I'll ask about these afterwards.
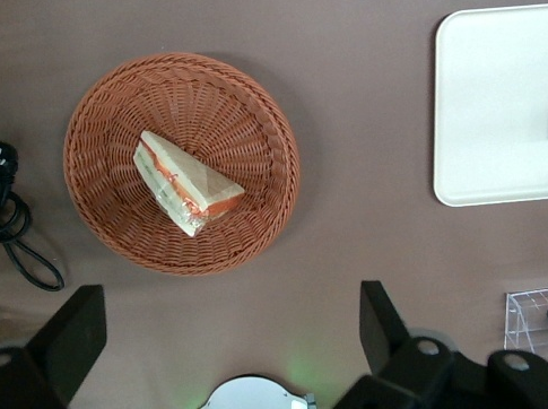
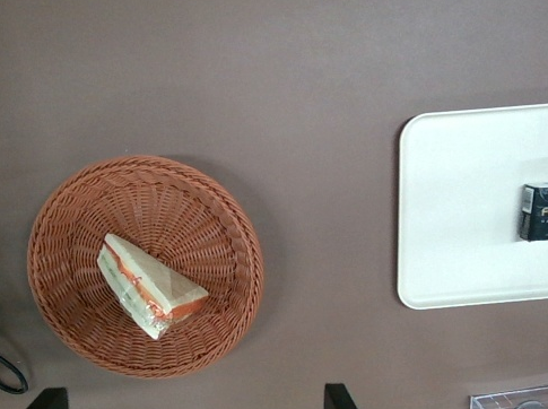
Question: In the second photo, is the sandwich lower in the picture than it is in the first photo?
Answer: yes

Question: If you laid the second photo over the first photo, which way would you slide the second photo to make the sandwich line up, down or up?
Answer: up

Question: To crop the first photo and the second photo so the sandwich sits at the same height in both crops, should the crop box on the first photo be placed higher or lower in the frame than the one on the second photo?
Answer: higher

